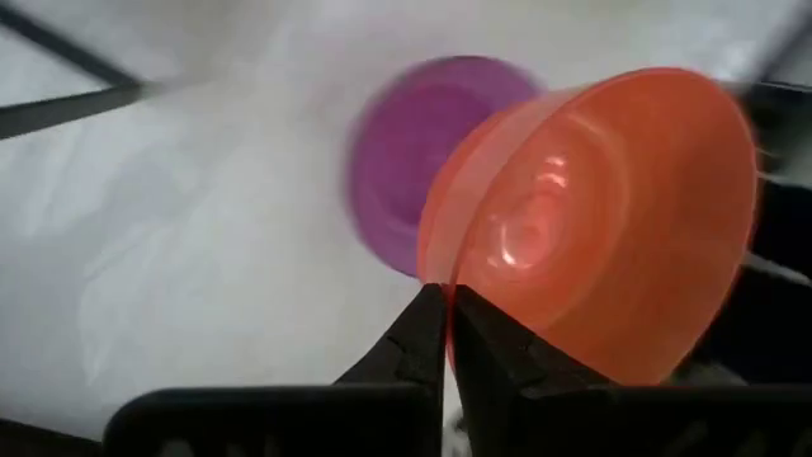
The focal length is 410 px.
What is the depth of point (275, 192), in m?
0.250
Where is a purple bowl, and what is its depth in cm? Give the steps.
Pixel: (447, 95)
Opposite edges: (360, 235), (483, 57)
Size in the image = sqrt((483 - 360)^2 + (235 - 57)^2) = 216 px
Actual size: about 13.5 cm
Distance = focal length * actual size / size in the image = 410 * 13.5 / 216 = 25.6 cm
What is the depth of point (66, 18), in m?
0.192
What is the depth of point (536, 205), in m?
0.149
